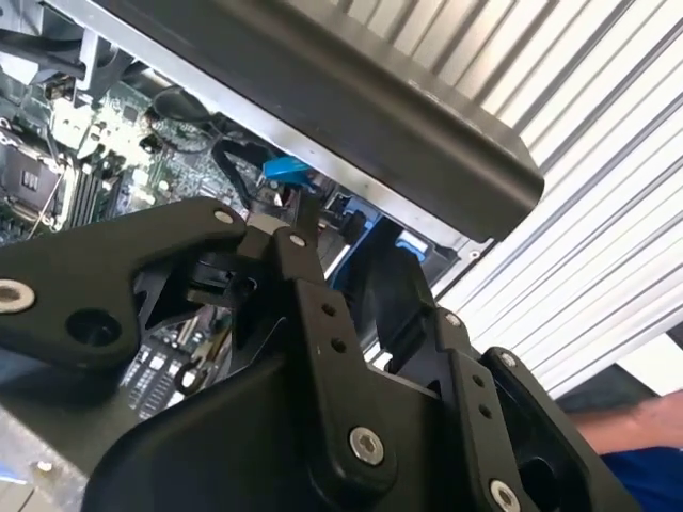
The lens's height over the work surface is 34.2 cm.
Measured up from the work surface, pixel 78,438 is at 31.1 cm.
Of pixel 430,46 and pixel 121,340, pixel 121,340 is higher.
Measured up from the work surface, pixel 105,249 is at 28.3 cm.
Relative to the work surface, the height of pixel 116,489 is 31.9 cm.
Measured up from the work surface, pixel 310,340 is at 28.8 cm.
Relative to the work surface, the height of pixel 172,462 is 31.4 cm.
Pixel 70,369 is 30.7 cm above the work surface.
